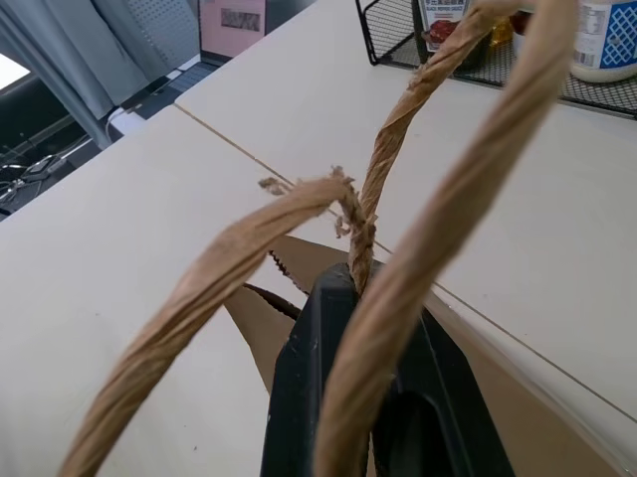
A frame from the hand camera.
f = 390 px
Identify whichever of pixel 445,235 and pixel 584,63 lies farther from the camera.
Answer:
pixel 584,63
Identify whichever of pixel 600,23 and pixel 548,379 lies farther from the camera.
Answer:
pixel 600,23
Identify whichever of pixel 229,67 and pixel 501,121 lies farther from the camera.
Answer:
pixel 229,67
distance from camera to pixel 593,121? (in millimetres) Just the number.
Answer:
317
